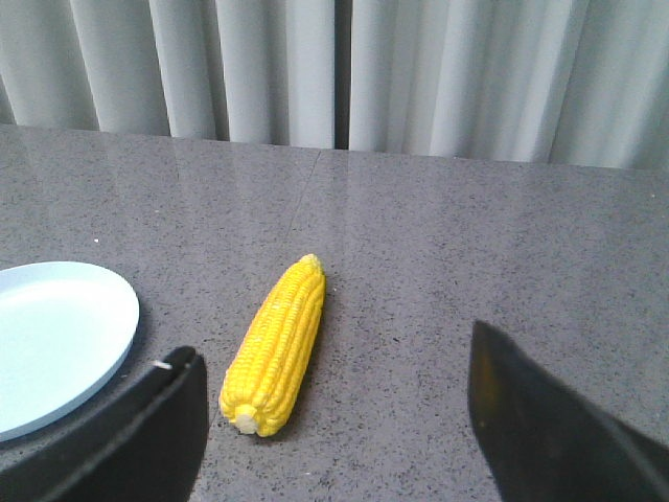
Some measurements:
Suppose the plate at pixel (68, 313) gets flicked horizontally so it crosses the whole picture before leaving. Does it go right or left?
Right
To place a caption next to the corn outside the gap between the corn and the gripper, should it sit to the right or left of the corn?
Left
Which side of the image has the plate at pixel (68, 313) in it, left or right?
Left
With the picture turned half a revolution, where would the corn lie relative to the gripper, left or right?
Right
